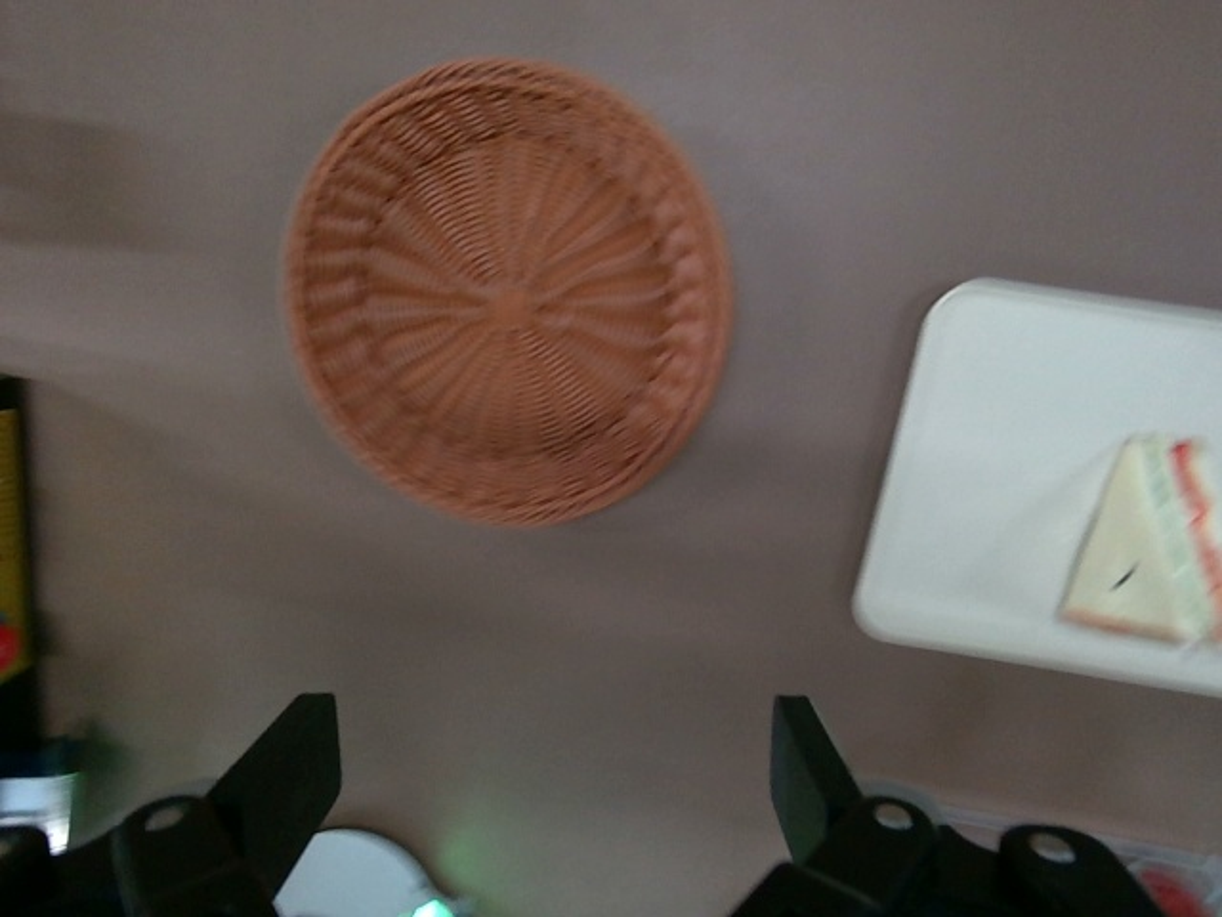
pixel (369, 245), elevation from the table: 0.6 inches
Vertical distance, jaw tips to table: 15.4 inches
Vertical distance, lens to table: 21.0 inches
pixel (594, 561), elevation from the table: 0.0 inches
